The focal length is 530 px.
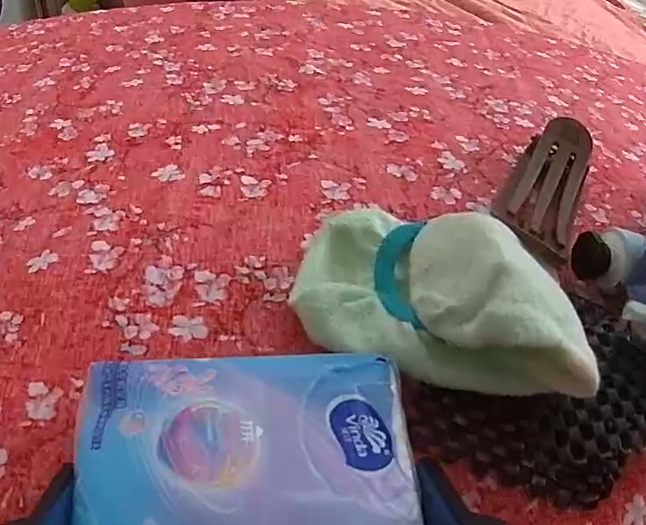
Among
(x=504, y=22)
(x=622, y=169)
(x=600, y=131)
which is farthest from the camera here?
(x=504, y=22)

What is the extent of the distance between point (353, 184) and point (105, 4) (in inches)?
77.19

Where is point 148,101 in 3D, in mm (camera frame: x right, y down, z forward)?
(-80, -78, 234)

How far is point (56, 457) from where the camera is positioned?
0.367 ft

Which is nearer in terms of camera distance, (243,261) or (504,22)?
(243,261)

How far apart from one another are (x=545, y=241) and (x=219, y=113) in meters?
0.145

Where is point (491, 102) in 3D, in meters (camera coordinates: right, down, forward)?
(0.090, -0.086, 0.264)

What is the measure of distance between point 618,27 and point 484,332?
1808 millimetres

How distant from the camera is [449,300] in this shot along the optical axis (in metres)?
0.122

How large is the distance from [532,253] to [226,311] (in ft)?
0.331

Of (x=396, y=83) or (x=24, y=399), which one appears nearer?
(x=24, y=399)

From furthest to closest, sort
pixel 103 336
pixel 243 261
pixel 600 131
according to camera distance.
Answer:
1. pixel 600 131
2. pixel 243 261
3. pixel 103 336

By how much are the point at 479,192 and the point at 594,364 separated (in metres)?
0.107

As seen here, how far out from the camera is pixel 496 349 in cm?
11.2

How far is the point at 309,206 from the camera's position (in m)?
0.185

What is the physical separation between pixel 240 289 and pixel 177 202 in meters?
0.047

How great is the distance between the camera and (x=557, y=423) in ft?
0.405

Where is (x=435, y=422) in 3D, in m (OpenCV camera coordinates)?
(0.029, 0.040, 0.129)

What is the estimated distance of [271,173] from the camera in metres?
0.197

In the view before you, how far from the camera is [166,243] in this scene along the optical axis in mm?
166

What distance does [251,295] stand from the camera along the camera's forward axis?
0.154 metres

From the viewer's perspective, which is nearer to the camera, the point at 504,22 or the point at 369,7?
the point at 369,7

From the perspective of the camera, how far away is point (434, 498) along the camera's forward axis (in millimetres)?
94
